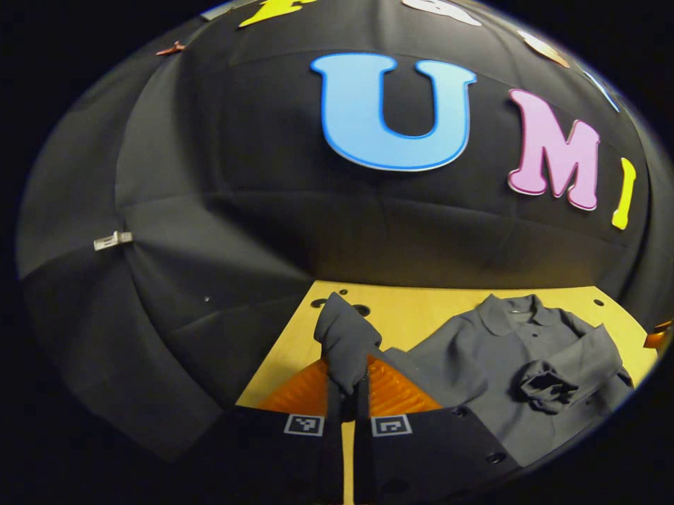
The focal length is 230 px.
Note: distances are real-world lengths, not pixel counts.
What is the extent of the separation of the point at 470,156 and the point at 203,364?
33.67 inches

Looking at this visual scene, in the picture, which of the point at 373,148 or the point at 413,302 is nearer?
the point at 373,148

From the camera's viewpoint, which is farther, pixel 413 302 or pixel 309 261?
pixel 309 261

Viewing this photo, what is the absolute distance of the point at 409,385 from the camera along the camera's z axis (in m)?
0.091

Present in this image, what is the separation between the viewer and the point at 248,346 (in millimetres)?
541

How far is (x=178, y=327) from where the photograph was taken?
1.454 ft

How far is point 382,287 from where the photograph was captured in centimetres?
57.4

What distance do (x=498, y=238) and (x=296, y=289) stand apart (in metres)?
0.543

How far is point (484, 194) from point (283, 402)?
1.652 feet

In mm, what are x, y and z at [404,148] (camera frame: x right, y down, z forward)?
(123, -221, 362)

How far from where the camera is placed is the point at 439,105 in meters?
0.308

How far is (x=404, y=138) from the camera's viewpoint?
0.353m

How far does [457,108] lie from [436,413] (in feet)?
1.643

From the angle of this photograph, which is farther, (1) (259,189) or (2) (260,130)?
(1) (259,189)

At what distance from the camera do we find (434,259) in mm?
505

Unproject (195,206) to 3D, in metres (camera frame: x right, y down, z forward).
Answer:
(-0.337, -0.125, 0.448)

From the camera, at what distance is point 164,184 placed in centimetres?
39.0
